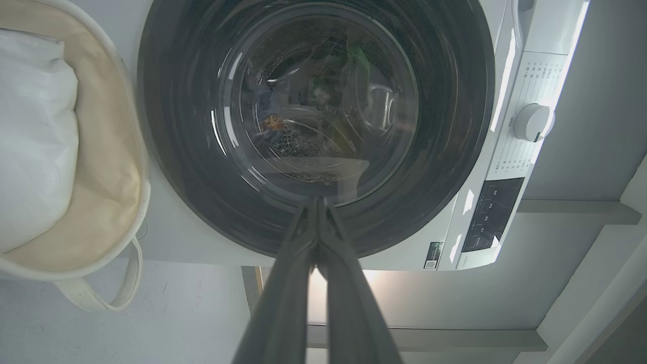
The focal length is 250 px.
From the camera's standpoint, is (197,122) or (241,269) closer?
(197,122)

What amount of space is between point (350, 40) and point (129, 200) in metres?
0.410

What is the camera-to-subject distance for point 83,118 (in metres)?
0.364

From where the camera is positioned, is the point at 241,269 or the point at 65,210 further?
the point at 241,269

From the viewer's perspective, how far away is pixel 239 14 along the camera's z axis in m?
0.336

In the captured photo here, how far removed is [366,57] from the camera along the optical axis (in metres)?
0.367

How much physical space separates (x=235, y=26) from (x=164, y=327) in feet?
2.984

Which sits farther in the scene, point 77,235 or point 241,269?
point 241,269

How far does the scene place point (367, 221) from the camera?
42.0 cm

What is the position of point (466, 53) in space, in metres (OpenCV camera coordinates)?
(0.188, -0.159, 0.318)

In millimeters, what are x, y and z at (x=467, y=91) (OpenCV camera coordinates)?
(199, -116, 336)

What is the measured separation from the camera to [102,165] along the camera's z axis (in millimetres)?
380

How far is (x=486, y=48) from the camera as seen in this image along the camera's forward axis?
0.309 m

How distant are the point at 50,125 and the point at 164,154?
0.164 metres

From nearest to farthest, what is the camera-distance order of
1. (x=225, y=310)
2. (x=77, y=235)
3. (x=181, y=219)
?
(x=77, y=235)
(x=181, y=219)
(x=225, y=310)

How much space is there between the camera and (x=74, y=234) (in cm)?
31.3

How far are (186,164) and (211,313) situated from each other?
98.8 centimetres

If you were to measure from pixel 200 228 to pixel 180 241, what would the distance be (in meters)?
0.066

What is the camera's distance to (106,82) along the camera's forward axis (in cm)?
35.5

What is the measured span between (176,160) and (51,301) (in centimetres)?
39.6

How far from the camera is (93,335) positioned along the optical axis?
20.96 inches

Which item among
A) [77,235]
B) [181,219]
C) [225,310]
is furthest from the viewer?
[225,310]

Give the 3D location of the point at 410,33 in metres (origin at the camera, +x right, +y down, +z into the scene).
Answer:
(0.120, -0.193, 0.332)
